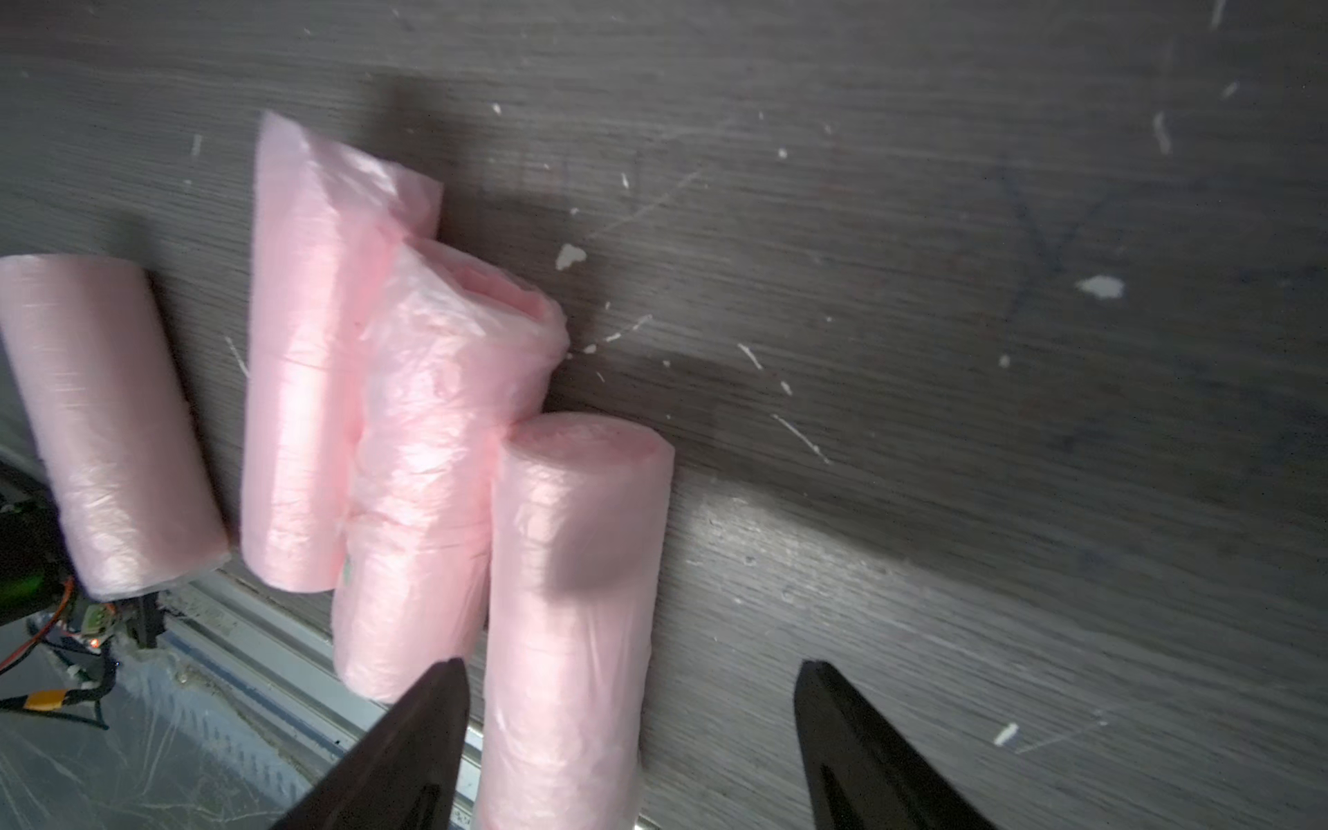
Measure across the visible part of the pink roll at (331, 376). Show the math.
Actual size ≈ 13.7 cm
Endpoints: (314, 590), (351, 148)
Size in pixels = sqrt((351 - 314)^2 + (590 - 148)^2) = 444 px
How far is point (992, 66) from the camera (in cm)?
10.1
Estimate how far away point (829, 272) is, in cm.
12.1
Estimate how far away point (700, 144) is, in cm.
12.6
